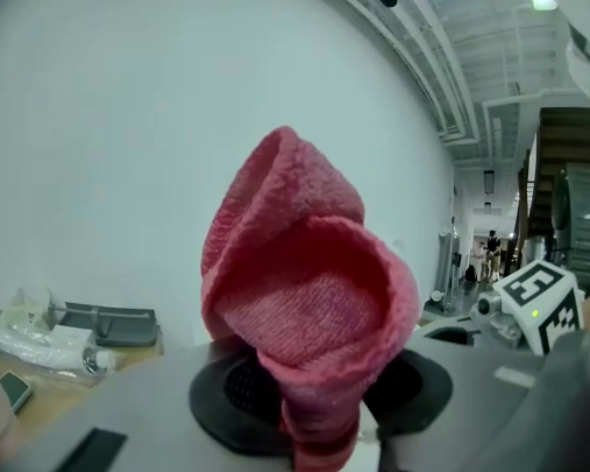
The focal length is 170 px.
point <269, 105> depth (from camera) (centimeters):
58.6
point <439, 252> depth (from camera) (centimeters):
183.0
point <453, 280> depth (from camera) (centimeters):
163.4
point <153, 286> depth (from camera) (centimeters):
43.1
